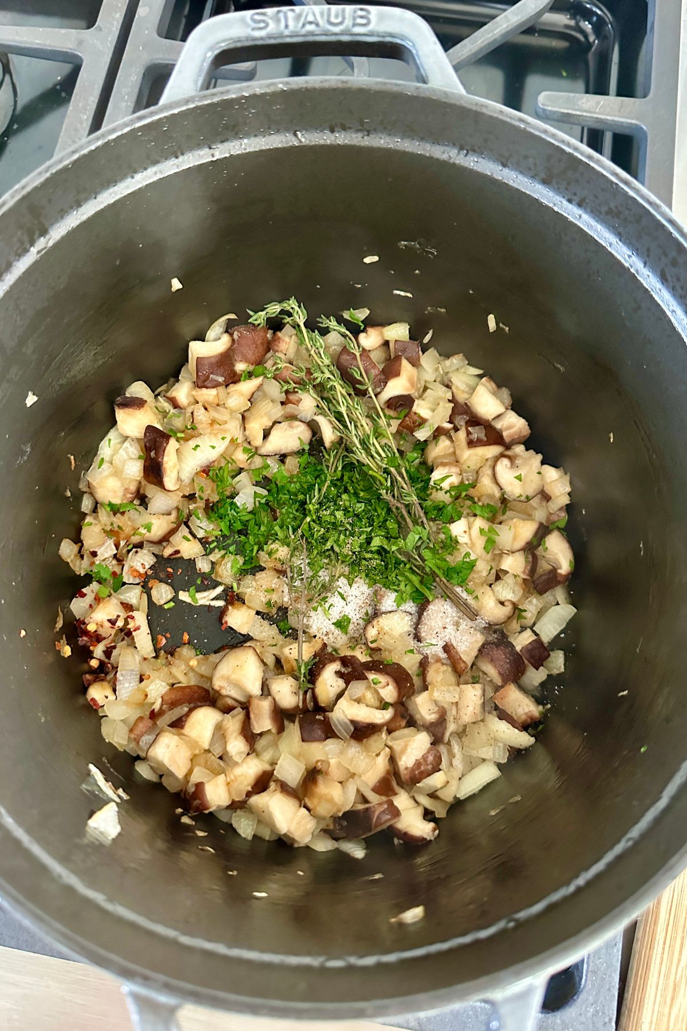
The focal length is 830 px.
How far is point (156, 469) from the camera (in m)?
0.314
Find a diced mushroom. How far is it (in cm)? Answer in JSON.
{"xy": [364, 819], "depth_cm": 27.7}
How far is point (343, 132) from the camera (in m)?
0.264
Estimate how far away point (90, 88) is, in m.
0.294
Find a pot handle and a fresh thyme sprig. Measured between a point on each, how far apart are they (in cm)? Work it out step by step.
Pot handle: pixel (311, 39), depth ≈ 25.0 cm
Fresh thyme sprig: pixel (360, 430), depth ≈ 31.7 cm
Offset across the image ≈ 11.3 cm
Depth offset = 31.7 - 25.0 = 6.7 cm
Distance = √(offset across the image² + depth offset²) = √(11.3² + 6.7²) = 13.1 cm
